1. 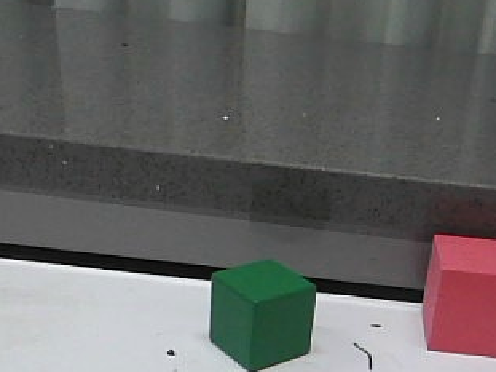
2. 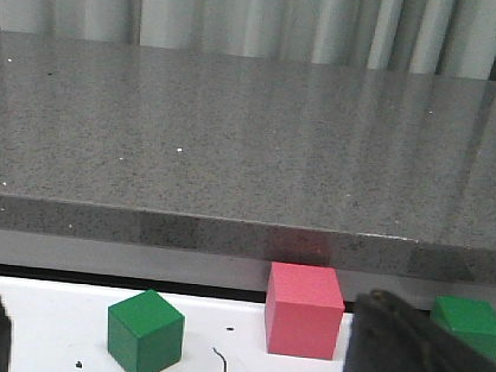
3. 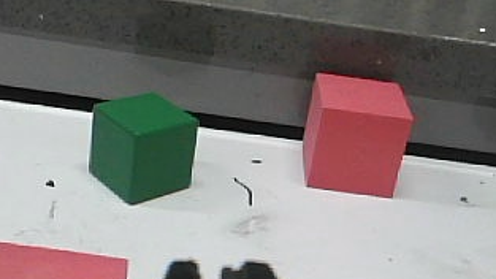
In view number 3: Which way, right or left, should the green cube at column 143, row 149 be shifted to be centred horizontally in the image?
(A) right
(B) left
A
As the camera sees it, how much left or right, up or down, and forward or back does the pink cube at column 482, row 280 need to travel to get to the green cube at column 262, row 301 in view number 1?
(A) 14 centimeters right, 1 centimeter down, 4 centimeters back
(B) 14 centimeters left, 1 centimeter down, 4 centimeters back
B
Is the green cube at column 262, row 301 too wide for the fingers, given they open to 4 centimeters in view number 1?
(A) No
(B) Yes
B
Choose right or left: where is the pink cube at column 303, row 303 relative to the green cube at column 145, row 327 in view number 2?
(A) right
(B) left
A
